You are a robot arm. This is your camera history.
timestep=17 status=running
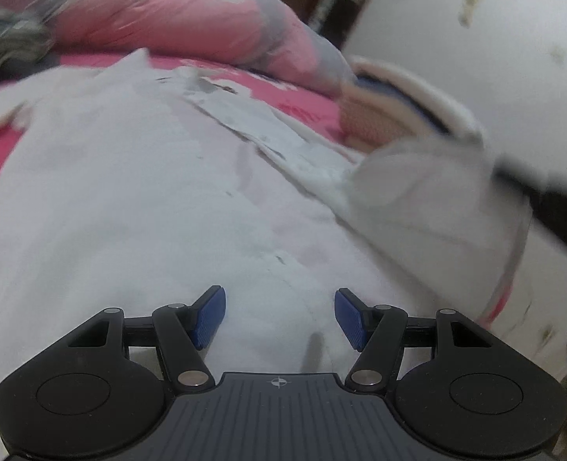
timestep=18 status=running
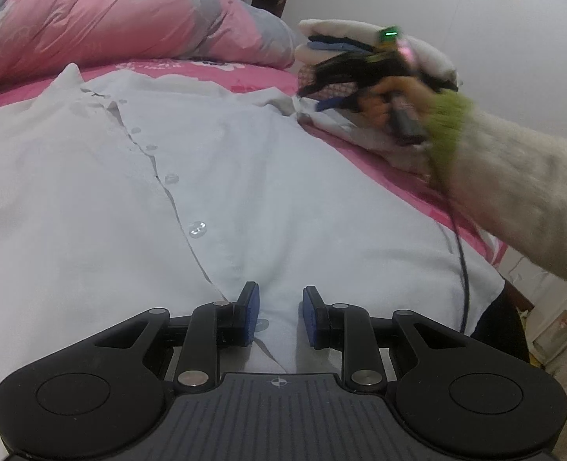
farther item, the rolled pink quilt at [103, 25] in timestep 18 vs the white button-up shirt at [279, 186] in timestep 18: The rolled pink quilt
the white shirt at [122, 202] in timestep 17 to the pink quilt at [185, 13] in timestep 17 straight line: 0.59 m
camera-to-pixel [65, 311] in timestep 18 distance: 0.11 m
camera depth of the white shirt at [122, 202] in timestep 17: 0.19 m
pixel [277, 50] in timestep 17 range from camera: 0.80 m
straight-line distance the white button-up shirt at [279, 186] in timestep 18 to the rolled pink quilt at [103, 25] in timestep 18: 0.56 m
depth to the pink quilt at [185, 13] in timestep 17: 0.52 m
